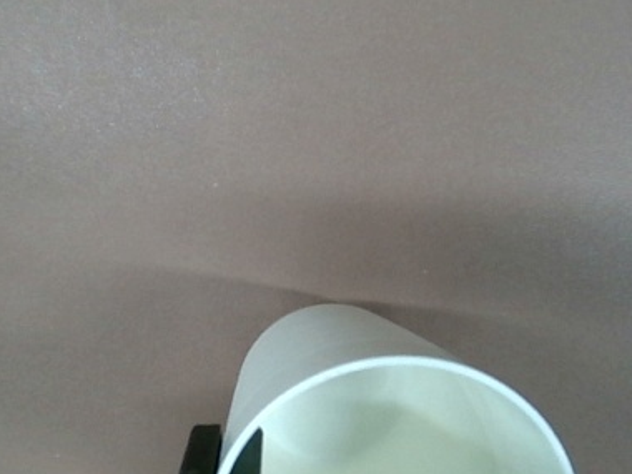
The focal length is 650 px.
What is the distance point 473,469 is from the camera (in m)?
0.171

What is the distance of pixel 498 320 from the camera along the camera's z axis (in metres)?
0.217

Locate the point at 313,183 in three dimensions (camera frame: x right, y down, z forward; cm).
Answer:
(-0.1, -1.7, 21.1)

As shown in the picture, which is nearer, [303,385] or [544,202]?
[303,385]

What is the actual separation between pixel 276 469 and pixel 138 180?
103 mm

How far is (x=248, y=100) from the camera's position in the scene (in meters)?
0.207

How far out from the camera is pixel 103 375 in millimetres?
217

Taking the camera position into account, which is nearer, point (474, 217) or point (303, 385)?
point (303, 385)

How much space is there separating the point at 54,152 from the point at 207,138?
2.03 inches

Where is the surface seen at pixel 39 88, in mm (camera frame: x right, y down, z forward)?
(-91, -49, 206)

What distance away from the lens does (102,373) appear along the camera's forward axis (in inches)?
8.56

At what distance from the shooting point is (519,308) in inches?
8.53

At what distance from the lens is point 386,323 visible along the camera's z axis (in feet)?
0.626

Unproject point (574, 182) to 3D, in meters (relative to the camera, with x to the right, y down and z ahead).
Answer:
(0.082, -0.017, 0.212)

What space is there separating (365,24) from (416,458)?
13.3 centimetres

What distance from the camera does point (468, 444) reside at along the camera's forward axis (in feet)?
0.580

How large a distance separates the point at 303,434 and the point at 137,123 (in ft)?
0.376

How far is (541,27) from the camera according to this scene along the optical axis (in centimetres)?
20.6

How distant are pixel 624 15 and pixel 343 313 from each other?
0.126 m

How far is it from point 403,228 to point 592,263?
0.062 meters
